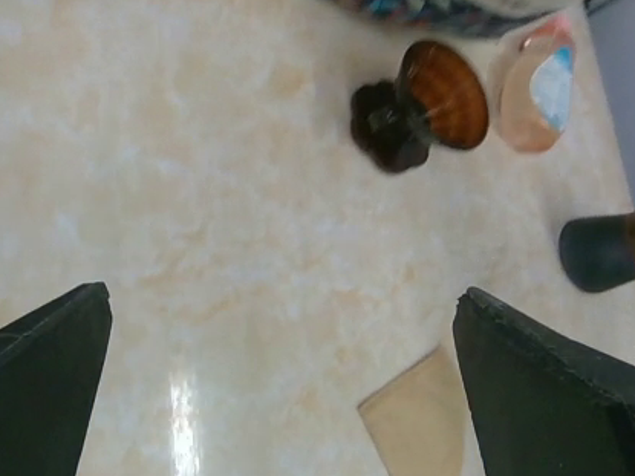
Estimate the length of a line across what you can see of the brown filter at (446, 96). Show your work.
True span ≈ 10.6 cm
Endpoints: (410, 47), (481, 142)
Span in the image = √((481 − 410)² + (142 − 47)²) = 119 px
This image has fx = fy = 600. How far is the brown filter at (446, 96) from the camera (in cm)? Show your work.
Distance = focal length × true span ÷ span in the image = 600 × 10.6 ÷ 119 = 53.4 cm
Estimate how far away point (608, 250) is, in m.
0.638
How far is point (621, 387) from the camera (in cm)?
8.3
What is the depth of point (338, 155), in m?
0.547
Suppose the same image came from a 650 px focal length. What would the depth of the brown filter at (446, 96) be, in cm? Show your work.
Distance = focal length × true span ÷ span in the image = 650 × 10.6 ÷ 119 = 57.9 cm
